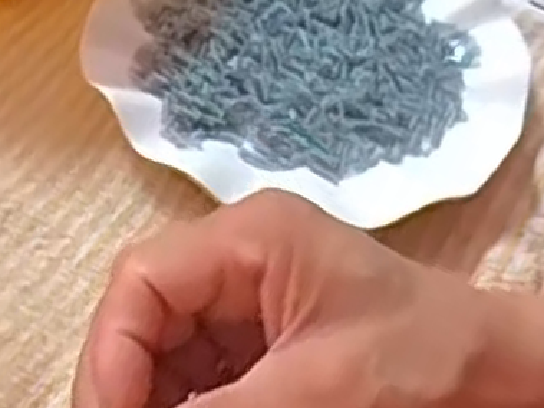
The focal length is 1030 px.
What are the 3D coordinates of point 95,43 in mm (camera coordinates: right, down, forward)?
(-73, -66, 422)

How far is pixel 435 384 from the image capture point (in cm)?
28.2

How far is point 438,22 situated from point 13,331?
9.37 inches

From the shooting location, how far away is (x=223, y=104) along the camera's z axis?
1.401ft

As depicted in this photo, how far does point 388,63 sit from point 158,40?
10.2 cm

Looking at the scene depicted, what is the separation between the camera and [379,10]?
472 mm

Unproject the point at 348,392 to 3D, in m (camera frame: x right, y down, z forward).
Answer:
(0.019, 0.048, 0.269)

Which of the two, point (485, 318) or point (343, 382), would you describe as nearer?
point (343, 382)

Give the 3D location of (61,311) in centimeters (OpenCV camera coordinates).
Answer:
(-7.7, 3.9, 37.6)

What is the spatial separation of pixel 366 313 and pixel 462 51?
0.729ft

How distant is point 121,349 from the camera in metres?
0.280

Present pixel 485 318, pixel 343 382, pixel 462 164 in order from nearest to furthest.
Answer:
pixel 343 382 → pixel 485 318 → pixel 462 164

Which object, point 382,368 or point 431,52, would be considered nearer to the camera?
point 382,368

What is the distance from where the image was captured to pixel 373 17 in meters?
0.470

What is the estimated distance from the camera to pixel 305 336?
0.917 ft

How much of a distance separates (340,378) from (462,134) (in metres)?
0.197

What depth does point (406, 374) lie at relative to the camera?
0.278 metres

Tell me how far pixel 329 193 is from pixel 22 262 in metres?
0.123

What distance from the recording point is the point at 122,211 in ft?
1.328

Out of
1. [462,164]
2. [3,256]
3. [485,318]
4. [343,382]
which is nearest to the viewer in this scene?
[343,382]

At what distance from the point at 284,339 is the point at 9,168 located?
176 millimetres

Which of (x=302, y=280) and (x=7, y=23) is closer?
(x=302, y=280)

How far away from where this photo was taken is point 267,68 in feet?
1.462
